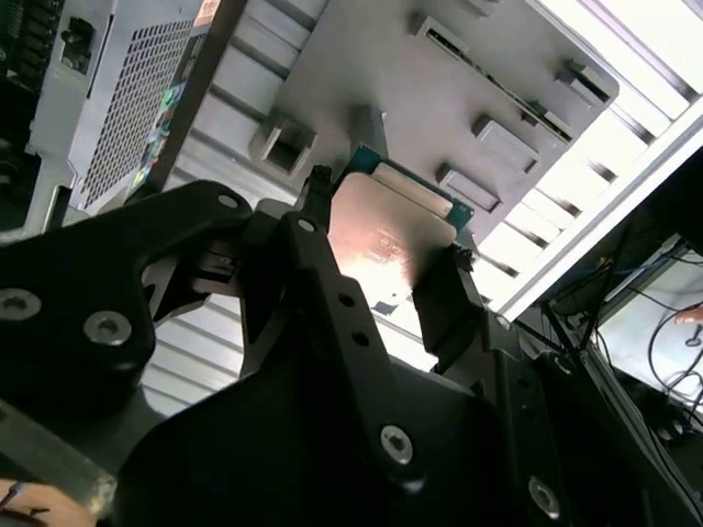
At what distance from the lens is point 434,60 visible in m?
0.32

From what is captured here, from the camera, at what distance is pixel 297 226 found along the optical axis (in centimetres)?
10.6

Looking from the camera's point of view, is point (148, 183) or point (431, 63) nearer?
point (431, 63)

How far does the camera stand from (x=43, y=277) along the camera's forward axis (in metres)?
0.07

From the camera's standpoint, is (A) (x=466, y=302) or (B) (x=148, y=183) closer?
(A) (x=466, y=302)

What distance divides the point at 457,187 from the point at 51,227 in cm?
28.3

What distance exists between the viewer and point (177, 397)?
0.53 metres

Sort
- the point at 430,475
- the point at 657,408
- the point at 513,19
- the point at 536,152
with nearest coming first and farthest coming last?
the point at 430,475, the point at 513,19, the point at 536,152, the point at 657,408

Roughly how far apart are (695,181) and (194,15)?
1277 mm

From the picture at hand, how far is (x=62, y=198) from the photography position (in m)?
0.22

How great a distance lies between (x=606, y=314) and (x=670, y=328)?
0.771ft

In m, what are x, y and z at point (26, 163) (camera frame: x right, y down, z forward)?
(-0.247, -0.075, 0.330)

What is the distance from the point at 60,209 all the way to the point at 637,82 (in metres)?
0.40

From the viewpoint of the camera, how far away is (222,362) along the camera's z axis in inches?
19.54

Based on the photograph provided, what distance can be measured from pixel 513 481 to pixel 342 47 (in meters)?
0.31

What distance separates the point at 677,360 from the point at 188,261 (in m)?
1.82

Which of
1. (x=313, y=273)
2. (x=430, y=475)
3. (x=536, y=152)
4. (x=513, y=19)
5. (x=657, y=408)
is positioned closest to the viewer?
(x=430, y=475)

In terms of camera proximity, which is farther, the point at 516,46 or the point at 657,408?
the point at 657,408

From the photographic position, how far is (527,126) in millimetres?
342

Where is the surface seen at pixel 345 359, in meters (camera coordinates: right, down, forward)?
(-0.001, 0.016, 0.072)

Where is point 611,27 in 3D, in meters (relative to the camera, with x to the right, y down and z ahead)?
(0.189, -0.169, 0.311)

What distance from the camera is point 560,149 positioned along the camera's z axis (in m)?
0.35

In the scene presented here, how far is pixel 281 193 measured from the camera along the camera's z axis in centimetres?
38.5
